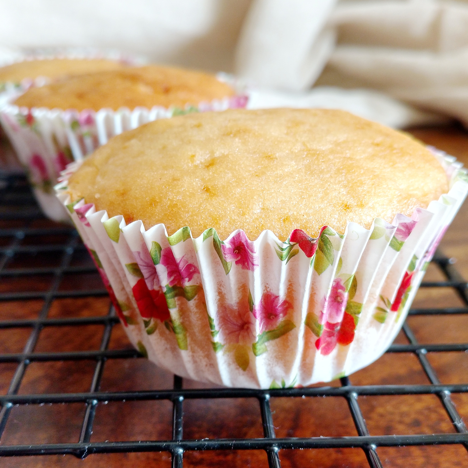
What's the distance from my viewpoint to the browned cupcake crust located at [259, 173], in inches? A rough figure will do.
5 in
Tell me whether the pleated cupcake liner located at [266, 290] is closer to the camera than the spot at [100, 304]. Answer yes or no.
Yes
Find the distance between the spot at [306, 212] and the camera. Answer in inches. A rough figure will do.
5 in
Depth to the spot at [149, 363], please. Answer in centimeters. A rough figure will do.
14 cm
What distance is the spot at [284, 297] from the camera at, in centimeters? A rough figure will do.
12 cm
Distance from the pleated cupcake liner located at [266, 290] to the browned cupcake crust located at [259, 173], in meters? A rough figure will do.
0.02 m
